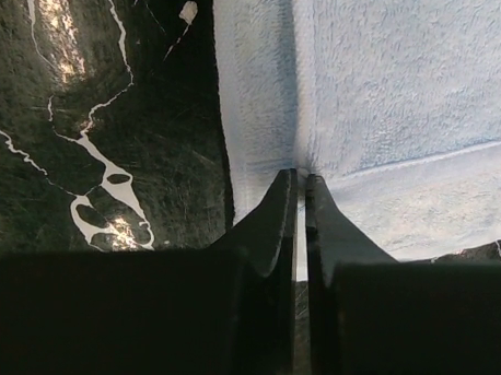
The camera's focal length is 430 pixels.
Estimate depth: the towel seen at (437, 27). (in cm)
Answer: 15.4 cm.
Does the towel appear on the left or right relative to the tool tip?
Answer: Right.
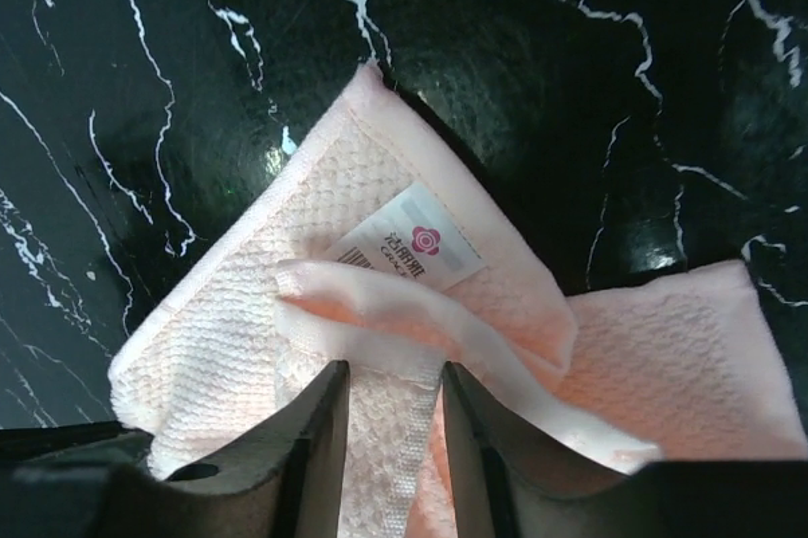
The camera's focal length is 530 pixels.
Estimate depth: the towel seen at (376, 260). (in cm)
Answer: 15.1 cm.
